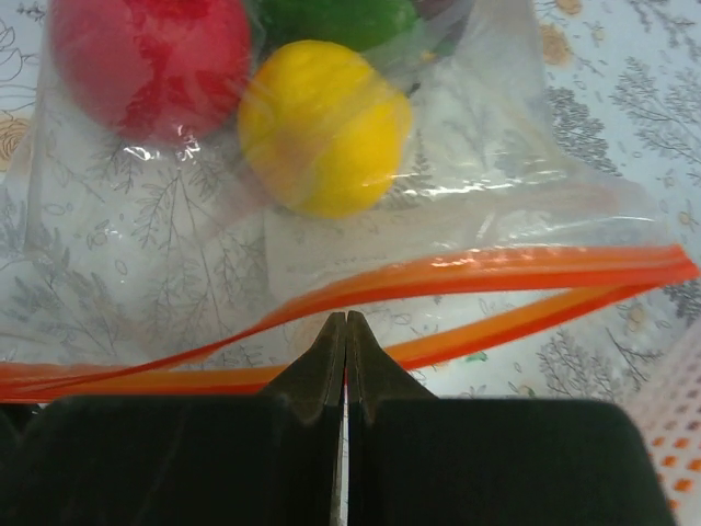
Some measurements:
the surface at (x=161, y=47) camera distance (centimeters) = 15.9
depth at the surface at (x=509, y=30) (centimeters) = 27.1
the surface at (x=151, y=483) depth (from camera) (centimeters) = 3.0
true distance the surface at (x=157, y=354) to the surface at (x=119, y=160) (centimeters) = 9.5
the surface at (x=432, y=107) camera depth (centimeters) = 24.7
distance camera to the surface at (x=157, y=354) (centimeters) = 19.8
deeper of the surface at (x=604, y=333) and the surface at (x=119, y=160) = surface at (x=604, y=333)
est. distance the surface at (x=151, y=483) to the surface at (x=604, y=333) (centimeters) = 28.1
